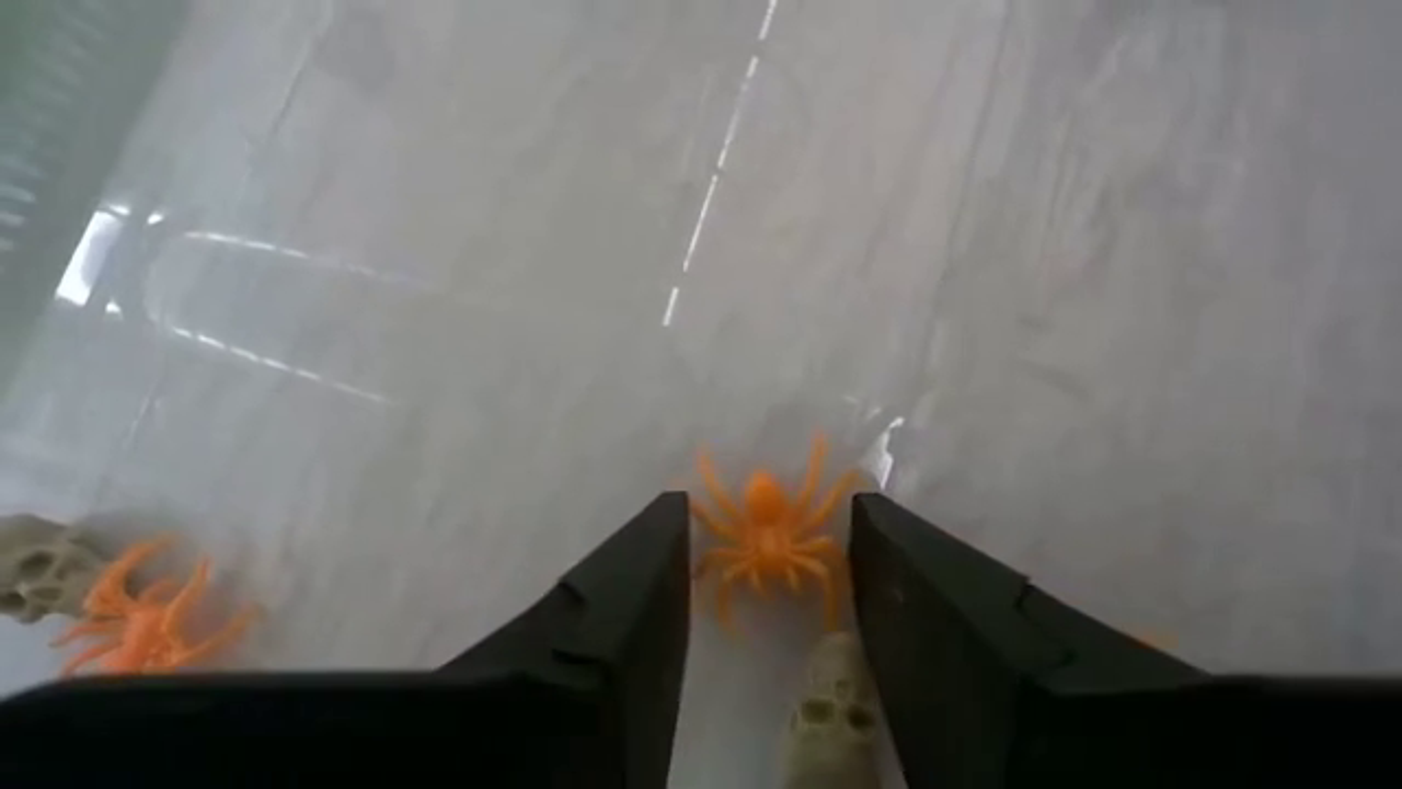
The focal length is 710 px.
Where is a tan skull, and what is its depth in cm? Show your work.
Location: (51, 566)
Endpoints: (53, 522), (53, 612)
Apparent span = 612 − 522 = 90 px
Real span ≈ 1.5 cm
Depth = focal length × real span / apparent span = 710 × 1.5 / 90 = 11.8 cm
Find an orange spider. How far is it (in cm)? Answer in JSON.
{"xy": [772, 549], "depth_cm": 10.7}
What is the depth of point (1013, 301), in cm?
11.4
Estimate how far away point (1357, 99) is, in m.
0.12
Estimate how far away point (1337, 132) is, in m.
0.12
